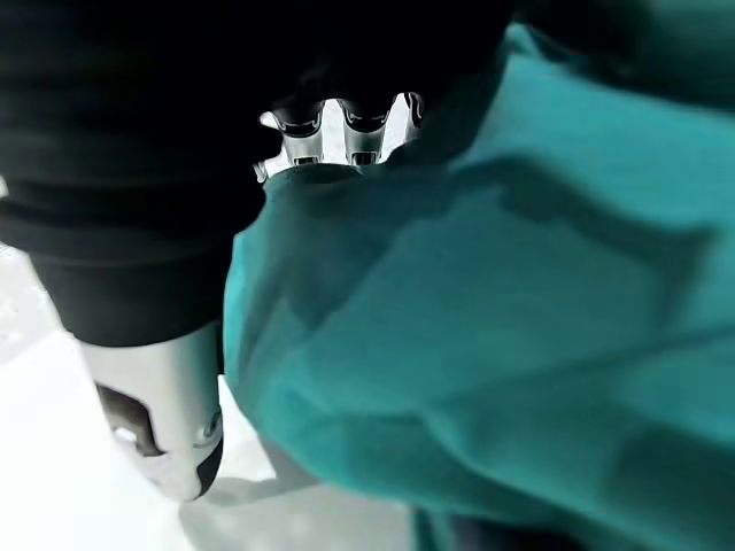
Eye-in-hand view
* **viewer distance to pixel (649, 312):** 2.5 in
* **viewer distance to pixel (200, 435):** 3.2 in
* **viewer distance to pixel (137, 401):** 2.8 in
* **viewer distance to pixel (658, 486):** 2.1 in
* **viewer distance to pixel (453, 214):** 2.9 in
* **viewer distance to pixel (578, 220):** 2.7 in
